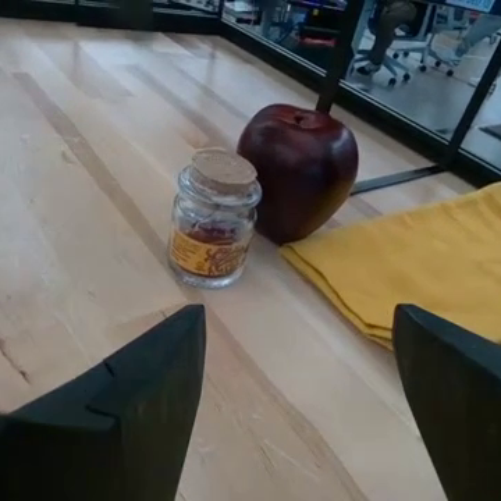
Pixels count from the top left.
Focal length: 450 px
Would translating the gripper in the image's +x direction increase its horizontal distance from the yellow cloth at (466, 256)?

nope

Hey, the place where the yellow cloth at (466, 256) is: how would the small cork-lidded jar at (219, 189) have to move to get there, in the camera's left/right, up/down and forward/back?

15.4 cm right, then 3.2 cm down, then 9.5 cm forward

